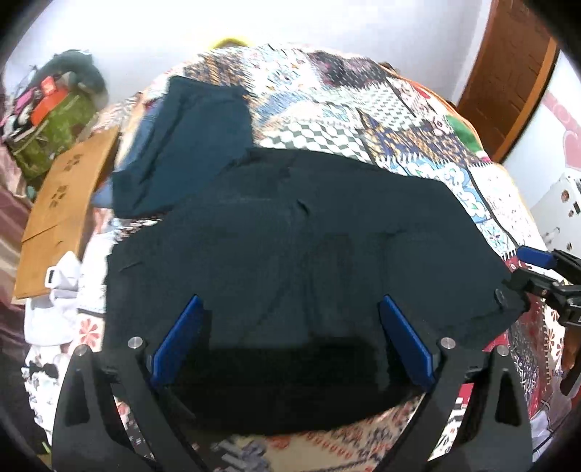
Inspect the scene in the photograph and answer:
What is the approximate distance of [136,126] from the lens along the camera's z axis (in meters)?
0.397

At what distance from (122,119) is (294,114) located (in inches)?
26.41

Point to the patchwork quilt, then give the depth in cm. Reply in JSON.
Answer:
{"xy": [326, 102], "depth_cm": 33.6}

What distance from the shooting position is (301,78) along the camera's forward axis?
50.8cm

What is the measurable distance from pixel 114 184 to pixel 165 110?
0.182 meters

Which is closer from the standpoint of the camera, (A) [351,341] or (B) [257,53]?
(A) [351,341]

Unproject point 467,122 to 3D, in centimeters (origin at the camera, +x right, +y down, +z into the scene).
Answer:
(44.9, -28.5, 38.1)

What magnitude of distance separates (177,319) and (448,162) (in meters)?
0.431

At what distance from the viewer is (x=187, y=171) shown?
1.004 ft

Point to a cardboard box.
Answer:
(61, 203)

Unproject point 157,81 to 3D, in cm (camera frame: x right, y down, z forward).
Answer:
(-41.2, -47.0, 47.1)

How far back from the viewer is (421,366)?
0.061 m

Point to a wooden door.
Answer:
[508, 73]

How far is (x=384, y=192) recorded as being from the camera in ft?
0.635

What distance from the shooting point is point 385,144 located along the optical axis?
315mm

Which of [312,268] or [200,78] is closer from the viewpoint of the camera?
[312,268]

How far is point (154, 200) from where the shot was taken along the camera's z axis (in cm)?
28.3

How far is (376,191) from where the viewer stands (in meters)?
0.193

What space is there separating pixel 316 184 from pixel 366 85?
49.6cm

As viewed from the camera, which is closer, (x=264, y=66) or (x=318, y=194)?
(x=318, y=194)
